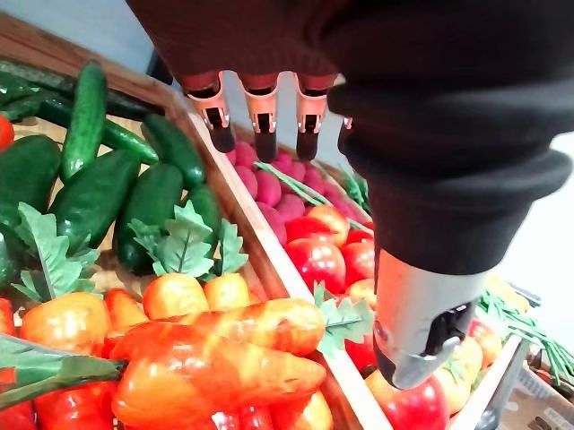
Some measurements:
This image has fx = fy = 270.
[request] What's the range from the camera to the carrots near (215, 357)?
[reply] 4.1 in
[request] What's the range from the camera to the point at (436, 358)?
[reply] 3.1 in
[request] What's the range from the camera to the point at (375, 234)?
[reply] 3.0 in
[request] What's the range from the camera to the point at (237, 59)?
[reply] 3.1 in
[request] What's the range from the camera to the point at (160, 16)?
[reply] 2.7 in
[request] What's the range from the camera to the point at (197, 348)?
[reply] 4.1 in
